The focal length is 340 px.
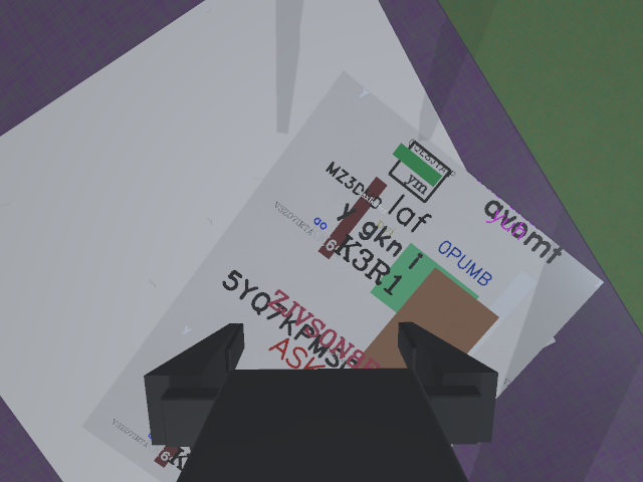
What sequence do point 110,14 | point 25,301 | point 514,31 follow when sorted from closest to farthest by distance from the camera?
point 110,14, point 25,301, point 514,31

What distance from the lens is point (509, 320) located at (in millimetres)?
221

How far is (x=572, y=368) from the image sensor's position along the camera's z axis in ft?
0.736

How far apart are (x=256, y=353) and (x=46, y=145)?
18.9 cm

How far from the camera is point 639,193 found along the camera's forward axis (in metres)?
0.972

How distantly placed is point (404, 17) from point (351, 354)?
21.1 centimetres

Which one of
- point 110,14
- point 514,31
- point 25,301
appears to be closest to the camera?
point 110,14

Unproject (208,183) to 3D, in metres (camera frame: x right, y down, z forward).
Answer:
(-0.071, -0.036, 0.215)

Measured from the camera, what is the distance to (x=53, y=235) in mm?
222

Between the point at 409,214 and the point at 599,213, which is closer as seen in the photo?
the point at 409,214

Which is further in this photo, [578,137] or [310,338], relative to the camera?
[578,137]

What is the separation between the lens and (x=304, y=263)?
0.219 m

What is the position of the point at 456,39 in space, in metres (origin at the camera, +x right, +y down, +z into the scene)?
(0.080, -0.119, 0.200)

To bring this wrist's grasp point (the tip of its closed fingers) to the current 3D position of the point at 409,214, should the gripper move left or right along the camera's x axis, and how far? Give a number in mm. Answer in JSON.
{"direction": "right", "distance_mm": 55}

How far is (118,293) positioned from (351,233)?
0.159 m

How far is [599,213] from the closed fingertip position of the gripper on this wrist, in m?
1.154

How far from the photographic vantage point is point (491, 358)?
224 mm

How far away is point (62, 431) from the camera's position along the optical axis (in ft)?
0.788

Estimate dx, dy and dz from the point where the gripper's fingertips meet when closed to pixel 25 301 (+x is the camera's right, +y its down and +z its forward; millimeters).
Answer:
(-199, -5, 64)

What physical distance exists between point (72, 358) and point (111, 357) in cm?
2.7

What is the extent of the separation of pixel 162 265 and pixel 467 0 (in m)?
1.086

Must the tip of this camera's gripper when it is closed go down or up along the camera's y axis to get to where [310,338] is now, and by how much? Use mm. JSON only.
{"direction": "down", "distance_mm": 20}

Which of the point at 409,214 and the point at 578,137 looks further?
the point at 578,137

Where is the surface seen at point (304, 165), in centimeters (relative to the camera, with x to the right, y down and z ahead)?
(-1.0, -4.7, 21.1)

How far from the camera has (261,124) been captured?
0.686 feet

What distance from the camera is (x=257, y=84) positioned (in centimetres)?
20.6

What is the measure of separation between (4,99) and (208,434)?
256mm
